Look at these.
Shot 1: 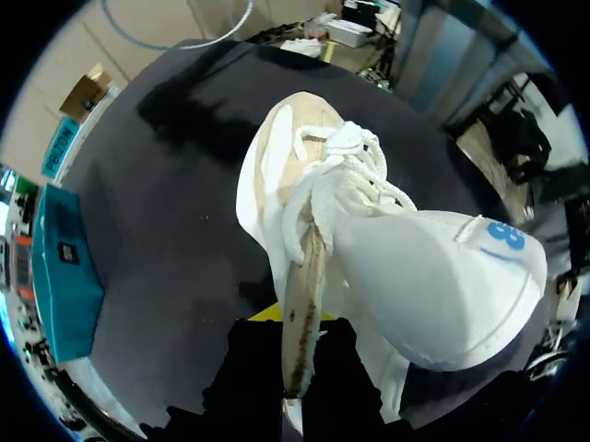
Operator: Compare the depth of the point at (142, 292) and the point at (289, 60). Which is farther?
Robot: The point at (289, 60)
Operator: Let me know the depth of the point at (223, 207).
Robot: 0.241 m
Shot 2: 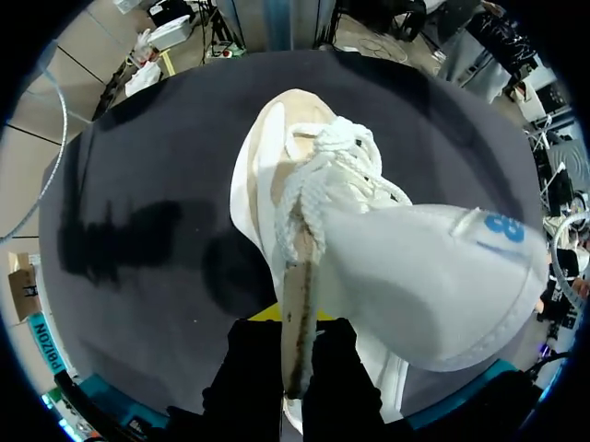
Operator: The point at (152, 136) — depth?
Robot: 0.196 m
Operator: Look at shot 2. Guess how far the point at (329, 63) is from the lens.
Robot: 0.198 m
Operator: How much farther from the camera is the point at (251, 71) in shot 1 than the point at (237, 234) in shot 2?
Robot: 0.105 m
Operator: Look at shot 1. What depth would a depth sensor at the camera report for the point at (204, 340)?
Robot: 0.208 m
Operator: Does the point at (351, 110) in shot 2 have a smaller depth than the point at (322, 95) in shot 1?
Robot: Yes
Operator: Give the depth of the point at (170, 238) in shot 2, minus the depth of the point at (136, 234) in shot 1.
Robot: -0.054 m
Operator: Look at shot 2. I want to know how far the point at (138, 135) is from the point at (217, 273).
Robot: 0.235 m
